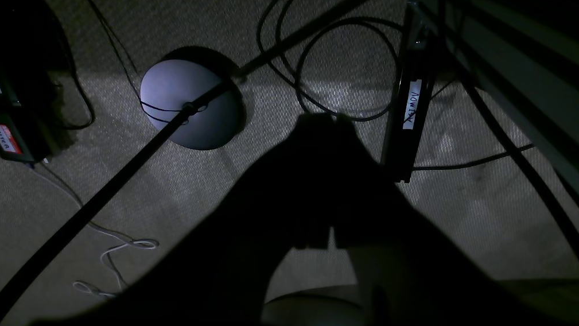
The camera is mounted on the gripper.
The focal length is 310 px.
How far into the scene is the spot at (172, 168), counting from the camera?
1006 mm
Let me know the depth of the carpeted floor at (181, 184).
1042 mm
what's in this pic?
A dim view of a light textured floor with a grey dome-shaped object, loose cables, a black bar with a white label, and a large dark silhouette in the lower middle.
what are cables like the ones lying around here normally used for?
They normally carry power or data between devices.
In terms of distance to the camera, which is greater: the labelled black bar at (411, 115) or the spot at (185, 159)?
the spot at (185, 159)
